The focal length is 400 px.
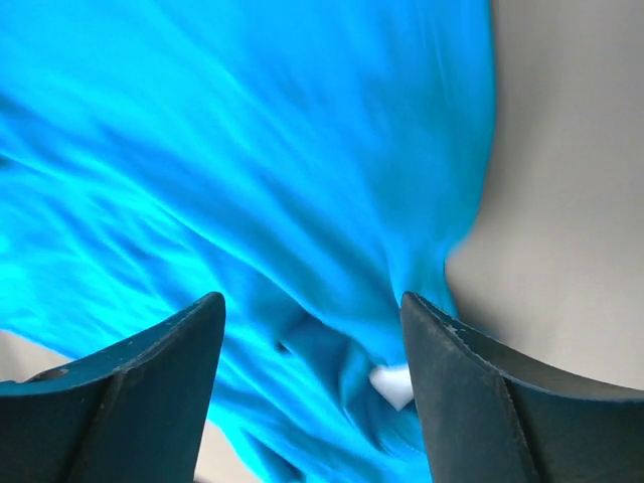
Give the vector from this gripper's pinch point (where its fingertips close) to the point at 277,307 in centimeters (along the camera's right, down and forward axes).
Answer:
(-2.5, 1.9, 10.1)

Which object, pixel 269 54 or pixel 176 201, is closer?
pixel 269 54

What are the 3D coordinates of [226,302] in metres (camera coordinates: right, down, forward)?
(-0.065, 0.040, 0.272)

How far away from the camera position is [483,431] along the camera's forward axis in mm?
75

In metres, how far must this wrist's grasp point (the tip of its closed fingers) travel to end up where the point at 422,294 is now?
0.07

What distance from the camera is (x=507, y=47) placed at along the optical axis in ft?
0.47

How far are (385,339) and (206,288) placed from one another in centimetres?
12.9

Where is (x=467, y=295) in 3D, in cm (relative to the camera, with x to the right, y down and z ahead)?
(7.2, 2.5, 19.4)

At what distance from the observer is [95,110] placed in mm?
248

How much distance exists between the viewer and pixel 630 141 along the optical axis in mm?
141

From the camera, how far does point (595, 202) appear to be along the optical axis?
154 millimetres

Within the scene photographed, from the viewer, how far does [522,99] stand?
0.15 meters

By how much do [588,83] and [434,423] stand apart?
12.9cm

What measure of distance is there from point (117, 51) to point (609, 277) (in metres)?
0.27

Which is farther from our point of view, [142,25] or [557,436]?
[142,25]

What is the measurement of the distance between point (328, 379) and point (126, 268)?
18.3 cm

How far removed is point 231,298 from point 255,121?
0.12 metres

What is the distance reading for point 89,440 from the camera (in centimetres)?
5.9

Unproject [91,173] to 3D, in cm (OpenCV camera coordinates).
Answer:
(-16.2, -5.0, 27.4)

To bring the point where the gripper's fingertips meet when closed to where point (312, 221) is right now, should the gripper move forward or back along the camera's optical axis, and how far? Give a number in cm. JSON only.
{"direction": "forward", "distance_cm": 6.3}

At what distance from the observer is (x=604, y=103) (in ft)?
0.46

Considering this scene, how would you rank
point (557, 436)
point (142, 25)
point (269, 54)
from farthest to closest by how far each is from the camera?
point (142, 25), point (269, 54), point (557, 436)

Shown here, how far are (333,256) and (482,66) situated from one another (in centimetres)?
11.4

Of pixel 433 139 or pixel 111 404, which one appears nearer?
pixel 111 404

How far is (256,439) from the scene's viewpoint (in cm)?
32.2

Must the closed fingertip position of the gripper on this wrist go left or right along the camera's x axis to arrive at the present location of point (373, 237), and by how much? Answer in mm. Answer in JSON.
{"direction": "right", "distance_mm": 30}

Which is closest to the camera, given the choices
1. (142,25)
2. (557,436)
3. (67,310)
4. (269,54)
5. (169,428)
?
(557,436)
